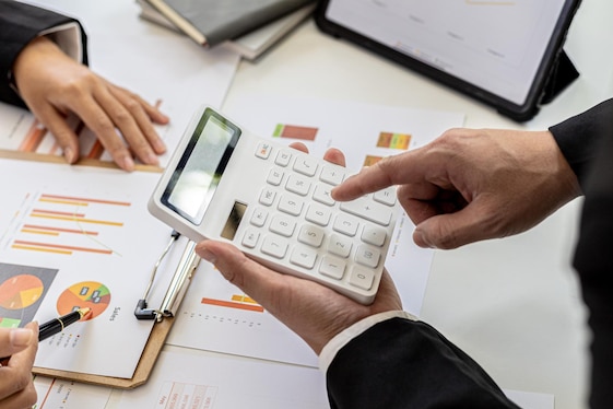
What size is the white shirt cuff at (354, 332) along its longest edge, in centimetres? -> 7 cm, roughly.
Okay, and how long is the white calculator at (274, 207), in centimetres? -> Estimated 18 cm.
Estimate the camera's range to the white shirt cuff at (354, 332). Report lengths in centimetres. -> That's 81 cm.
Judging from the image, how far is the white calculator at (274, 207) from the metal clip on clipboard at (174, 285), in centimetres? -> I'd say 11 cm.
